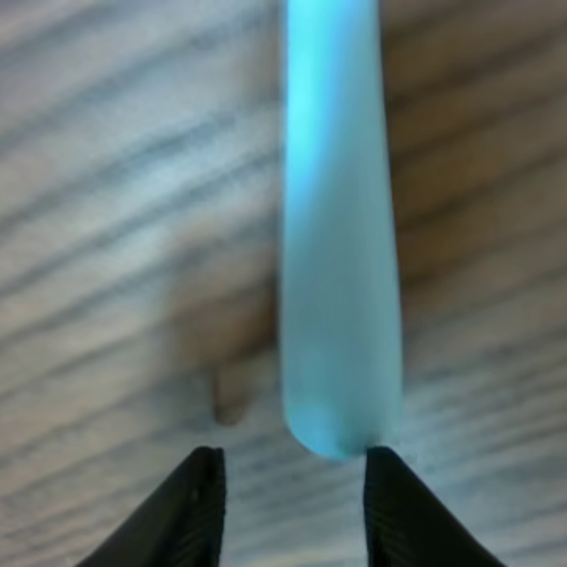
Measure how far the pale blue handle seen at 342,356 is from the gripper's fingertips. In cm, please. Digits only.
2.5

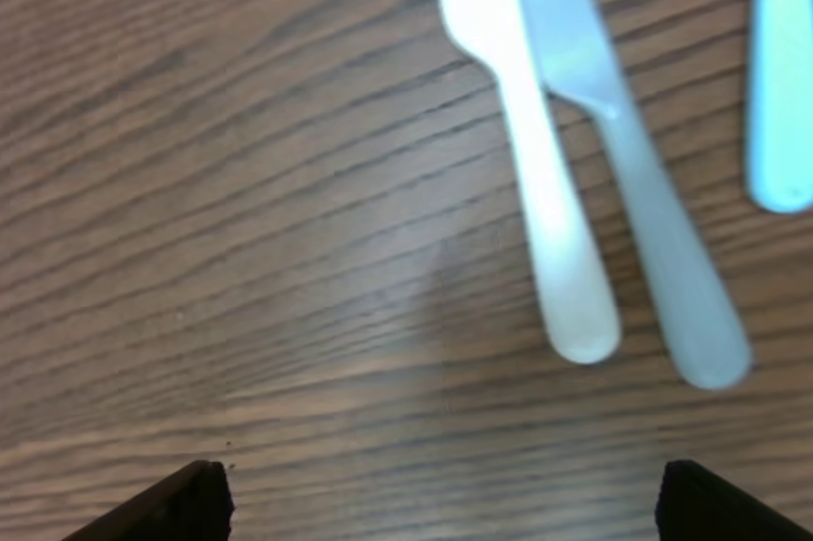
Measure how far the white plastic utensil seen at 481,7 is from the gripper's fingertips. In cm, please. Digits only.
13.9

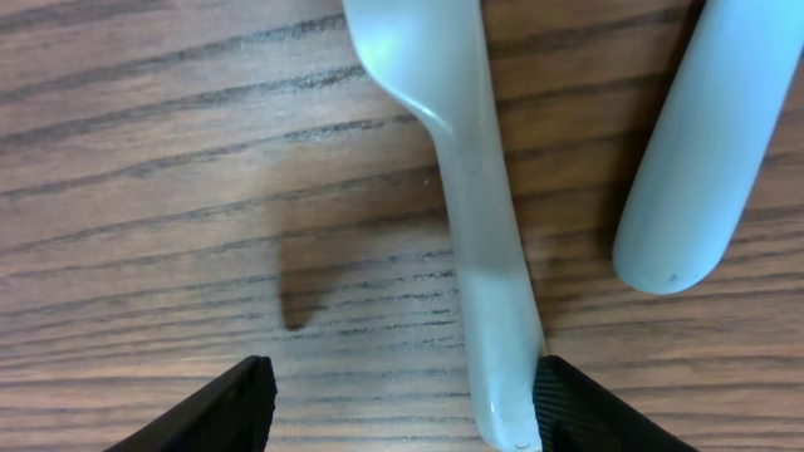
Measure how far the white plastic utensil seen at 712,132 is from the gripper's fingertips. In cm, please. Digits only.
7.9

